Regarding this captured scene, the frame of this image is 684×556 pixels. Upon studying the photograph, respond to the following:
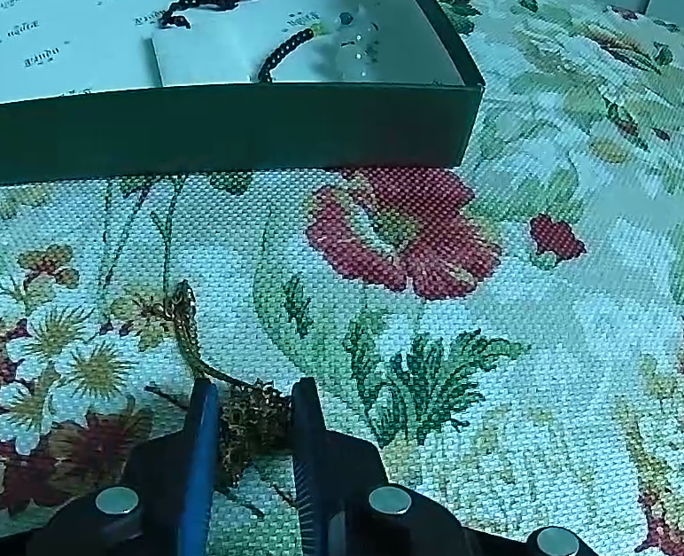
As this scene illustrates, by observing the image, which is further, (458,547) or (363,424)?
(363,424)

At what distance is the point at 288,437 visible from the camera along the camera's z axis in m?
0.128

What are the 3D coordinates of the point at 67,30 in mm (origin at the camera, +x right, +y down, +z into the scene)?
(-136, -127, 232)

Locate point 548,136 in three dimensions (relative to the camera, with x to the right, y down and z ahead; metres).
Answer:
(0.090, -0.059, 0.216)

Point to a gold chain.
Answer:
(247, 418)

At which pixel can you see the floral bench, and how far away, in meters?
[655, 240], 0.187 meters

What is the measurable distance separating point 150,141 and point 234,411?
9.0 cm

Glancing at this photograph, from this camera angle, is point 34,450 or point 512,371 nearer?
point 34,450

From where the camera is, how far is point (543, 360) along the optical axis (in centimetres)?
15.0

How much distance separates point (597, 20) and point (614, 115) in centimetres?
12.5

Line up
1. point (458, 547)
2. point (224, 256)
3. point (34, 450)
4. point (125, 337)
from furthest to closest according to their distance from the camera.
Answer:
point (224, 256) → point (125, 337) → point (34, 450) → point (458, 547)

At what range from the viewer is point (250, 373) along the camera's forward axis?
0.451ft

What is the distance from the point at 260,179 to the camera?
18.0 centimetres

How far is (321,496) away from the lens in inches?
3.31

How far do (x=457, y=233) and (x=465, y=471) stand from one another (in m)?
0.078

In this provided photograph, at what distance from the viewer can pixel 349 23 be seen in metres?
0.239

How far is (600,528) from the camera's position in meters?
0.120

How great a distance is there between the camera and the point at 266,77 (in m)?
0.209
